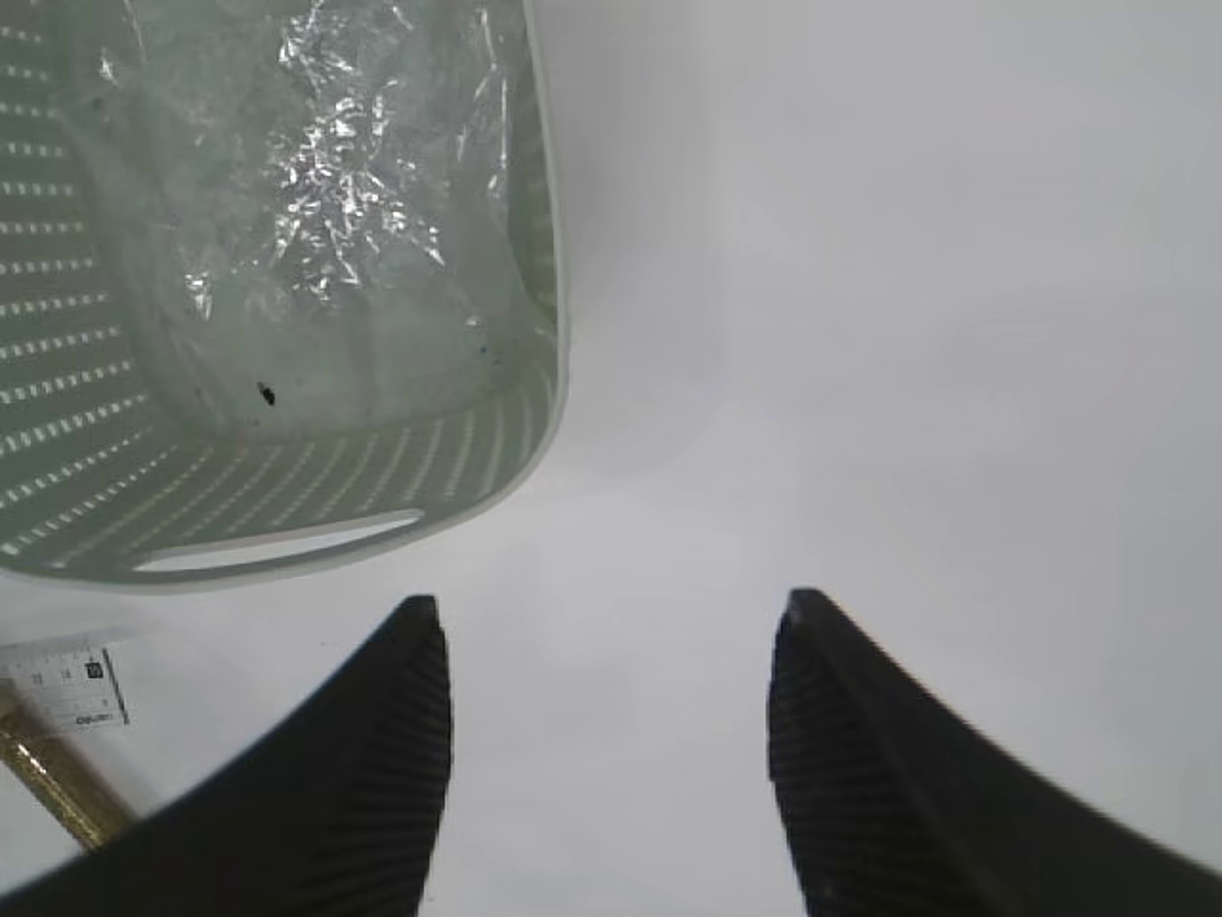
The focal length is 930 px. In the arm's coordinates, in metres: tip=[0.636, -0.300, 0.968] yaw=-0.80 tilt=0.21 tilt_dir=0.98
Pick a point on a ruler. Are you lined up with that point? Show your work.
Ruler: pixel (65, 682)
Going straight down, the gripper lands at: (620, 381)
Offset right in the picture ≈ -0.180 m
Offset up in the picture ≈ -0.098 m
Picture right, in the arm's axes = (cos(yaw), sin(yaw)) = (cos(-0.80), sin(-0.80)) = (0.697, -0.717)
Picture up, in the arm's axes = (-sin(yaw), cos(yaw)) = (0.717, 0.697)
Move = offset right × picture right + offset up × picture up = -0.180 × (0.697, -0.717) + (-0.098) × (0.717, 0.697) = (-0.196, 0.061) m
Target = tip + move = (0.636, -0.300) + (-0.196, 0.061) = (0.440, -0.239) m
Length of the move = √((-0.196)² + 0.061²) = 0.205 m
Lined up (within 0.02 m)? 0.205 ≥ 0.02, so no
